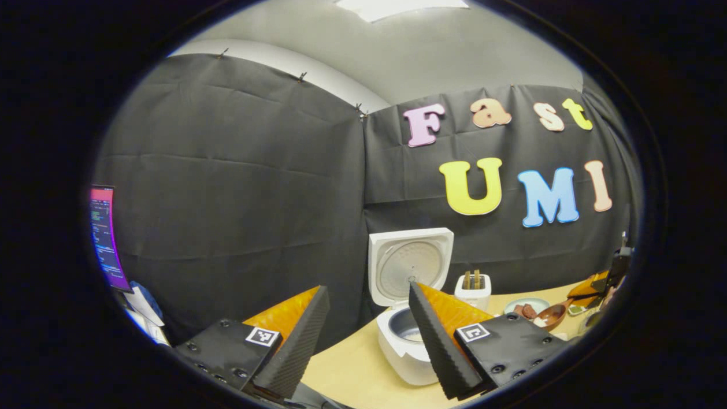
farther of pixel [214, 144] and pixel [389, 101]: Pixel [389, 101].
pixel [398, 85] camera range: 2.397 m.
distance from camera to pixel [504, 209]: 0.749 m.
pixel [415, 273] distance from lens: 0.510 m.
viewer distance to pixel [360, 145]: 1.401 m.
